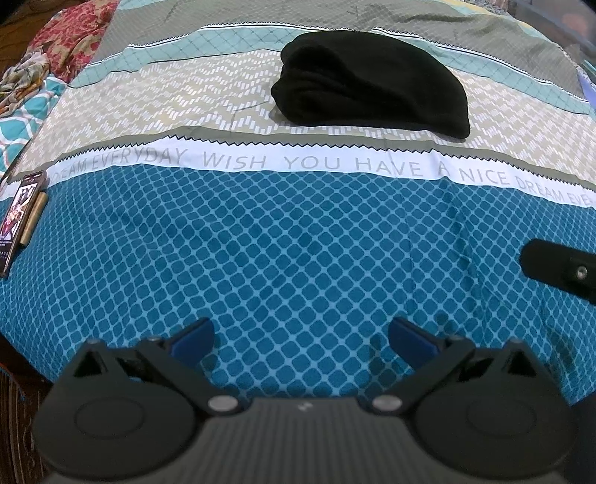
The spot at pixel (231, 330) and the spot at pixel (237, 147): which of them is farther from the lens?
the spot at pixel (237, 147)
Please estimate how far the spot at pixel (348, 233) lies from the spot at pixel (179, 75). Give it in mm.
406 mm
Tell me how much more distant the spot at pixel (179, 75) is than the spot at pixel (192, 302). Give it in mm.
175 mm
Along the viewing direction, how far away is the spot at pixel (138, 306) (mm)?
178 mm
